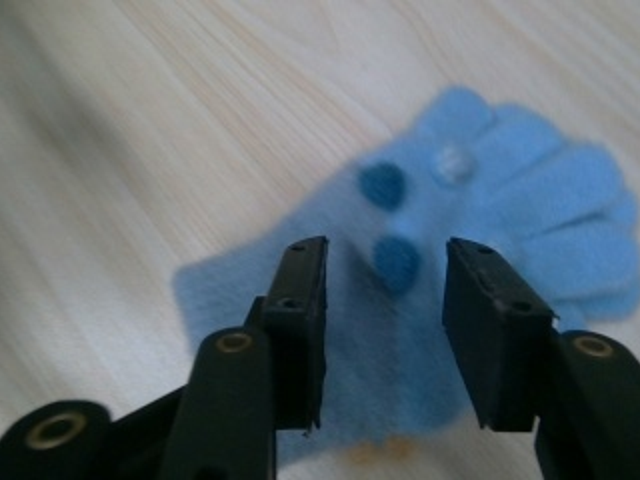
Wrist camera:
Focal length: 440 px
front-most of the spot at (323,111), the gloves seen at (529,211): gloves seen at (529,211)
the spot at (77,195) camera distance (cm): 16
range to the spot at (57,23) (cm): 18
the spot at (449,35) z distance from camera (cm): 15
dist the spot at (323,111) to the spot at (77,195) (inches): 4
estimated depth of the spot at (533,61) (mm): 147
